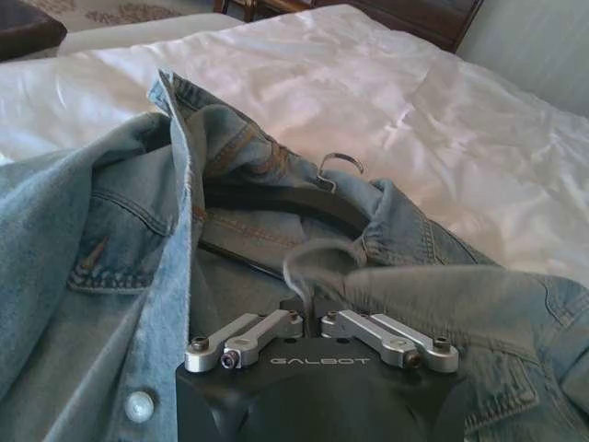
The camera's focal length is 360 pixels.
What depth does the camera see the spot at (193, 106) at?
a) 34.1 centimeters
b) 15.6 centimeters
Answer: a) 34.1 centimeters
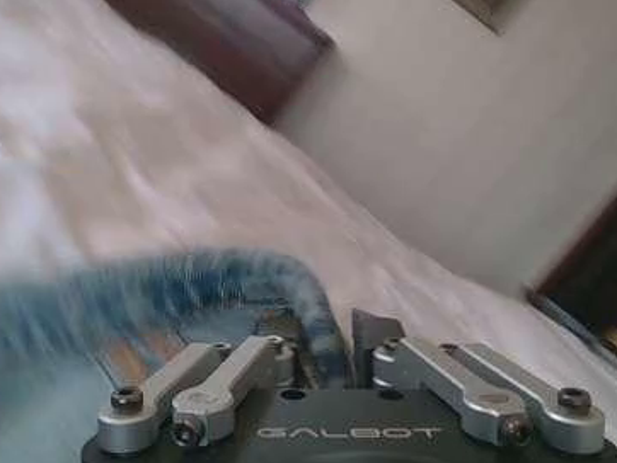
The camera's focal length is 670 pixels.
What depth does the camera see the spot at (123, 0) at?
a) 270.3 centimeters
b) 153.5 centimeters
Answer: a) 270.3 centimeters
